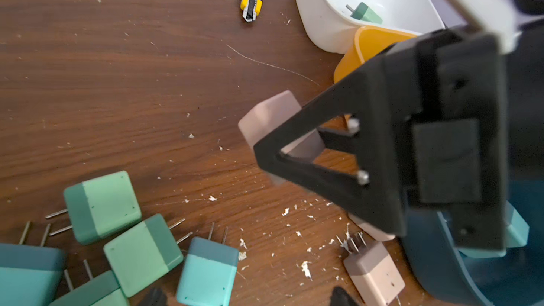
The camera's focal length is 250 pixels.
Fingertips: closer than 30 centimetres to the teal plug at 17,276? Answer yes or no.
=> Yes.
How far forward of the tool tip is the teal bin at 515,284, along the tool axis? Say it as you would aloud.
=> Thirteen centimetres.
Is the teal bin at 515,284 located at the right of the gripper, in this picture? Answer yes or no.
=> Yes.
